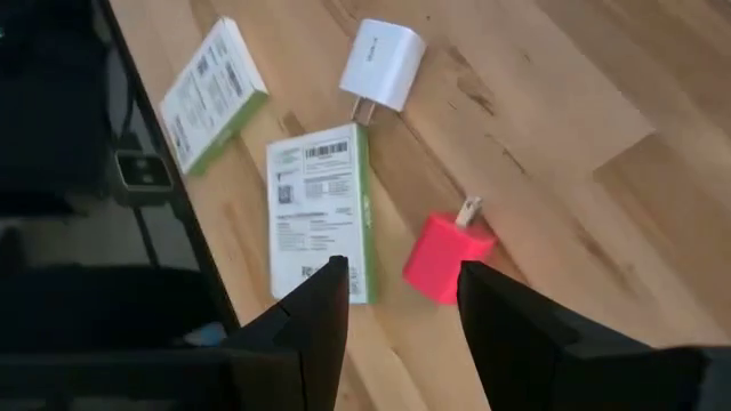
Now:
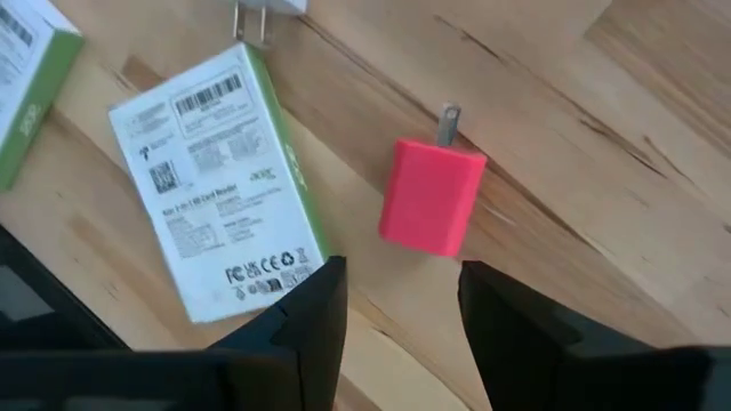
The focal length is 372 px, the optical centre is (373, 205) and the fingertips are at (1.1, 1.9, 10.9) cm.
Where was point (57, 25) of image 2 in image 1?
[257, 87]
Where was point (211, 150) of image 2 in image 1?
[317, 185]
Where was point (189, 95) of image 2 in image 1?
[314, 147]
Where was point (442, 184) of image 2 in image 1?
[448, 251]
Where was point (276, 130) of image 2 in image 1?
[360, 184]
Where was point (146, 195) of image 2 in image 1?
[271, 203]
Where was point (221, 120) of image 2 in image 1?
[328, 168]
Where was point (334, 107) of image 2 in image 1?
[403, 178]
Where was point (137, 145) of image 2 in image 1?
[276, 170]
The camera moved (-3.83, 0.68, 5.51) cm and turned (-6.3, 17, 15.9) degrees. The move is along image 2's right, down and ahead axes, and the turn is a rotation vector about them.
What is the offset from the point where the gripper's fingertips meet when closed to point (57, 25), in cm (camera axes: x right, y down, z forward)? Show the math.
In image 1: (257, 87)
Lens distortion: small
Without the rotation = (257, 87) rotated by (6.3, -17, -15.9) degrees = (69, 78)
Disparity in y = 78 - 25 = 53 px
Pixels from centre = 78 - 205 = -127 px
Depth = (focal length * move down - pixels from centre * move ahead) / disparity = (372 * 0.68 - (-127) * 5.51) / 53 = (252.96 - (-699.77)) / 53 = 952.73 / 53 = 18.0 cm
Right of the camera: about -15.5 cm
Down from the camera: about -8.8 cm
Offset = (right, down, depth) - fingertips = (-15.5, -8.8, 18.0) - (1.1, 1.9, 10.9) = (-16.6, -10.7, 7.1) cm
Between the fingers? no
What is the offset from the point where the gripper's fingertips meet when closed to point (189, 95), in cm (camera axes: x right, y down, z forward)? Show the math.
In image 1: (314, 147)
Lens distortion: small
Without the rotation = (314, 147) rotated by (6.3, -17, -15.9) degrees = (168, 134)
Disparity in y = 134 - 95 = 39 px
Pixels from centre = 134 - 205 = -71 px
Depth = (focal length * move down - pixels from centre * move ahead) / disparity = (372 * 0.68 - (-71) * 5.51) / 39 = (252.96 - (-391.21)) / 39 = 644.17 / 39 = 16.5 cm
Right of the camera = (x - centre x) * depth / focal length = (189 - 373) * 16.5 / 372 = -8.2 cm
Down from the camera = (y - centre y) * depth / focal length = (95 - 205) * 16.5 / 372 = -4.9 cm
Offset = (right, down, depth) - fingertips = (-8.2, -4.9, 16.5) - (1.1, 1.9, 10.9) = (-9.3, -6.8, 5.6) cm
Between the fingers? no
